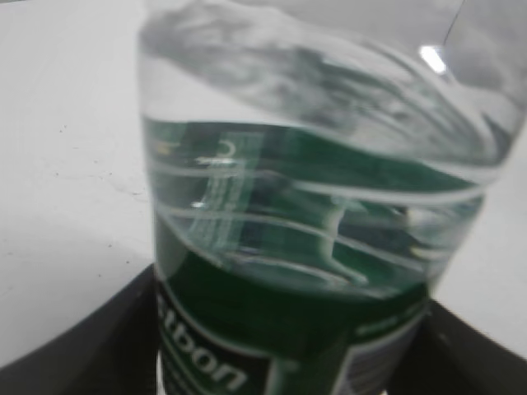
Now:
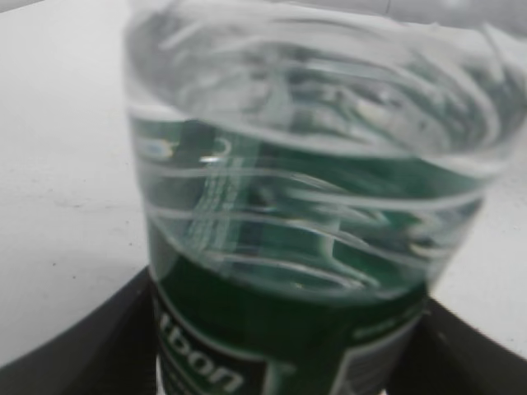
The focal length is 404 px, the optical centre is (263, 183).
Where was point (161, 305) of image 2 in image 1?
on the gripper
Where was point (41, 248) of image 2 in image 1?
[100, 227]
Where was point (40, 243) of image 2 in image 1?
[99, 223]
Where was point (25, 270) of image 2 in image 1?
[83, 246]
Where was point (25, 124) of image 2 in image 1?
[94, 108]
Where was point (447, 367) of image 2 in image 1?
on the gripper
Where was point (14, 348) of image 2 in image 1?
[66, 319]
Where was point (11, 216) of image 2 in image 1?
[74, 192]
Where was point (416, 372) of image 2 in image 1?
on the gripper
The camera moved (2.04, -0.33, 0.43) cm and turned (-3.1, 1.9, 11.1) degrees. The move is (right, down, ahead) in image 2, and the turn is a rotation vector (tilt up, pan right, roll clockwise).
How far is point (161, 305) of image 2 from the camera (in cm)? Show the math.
Same point in image 1: it moves with the camera, so can't triangulate
Depth ≈ 10.5 cm
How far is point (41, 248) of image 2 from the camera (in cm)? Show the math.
Same point in image 1: (100, 227)
Lens distortion: small
With the camera's turn undone = (100, 227) rotated by (3.1, -1.9, -11.1) degrees = (95, 238)
Shift in x = 95 - 41 = 54 px
Pixels from centre = 95 - 263 = -168 px
Depth = (focal length × move right - pixels from centre × move ahead) / shift = (404 × 2.04 - (-168) × 0.43) / 54 = (824.16 - (-72.24)) / 54 = 896.4 / 54 = 16.6 cm
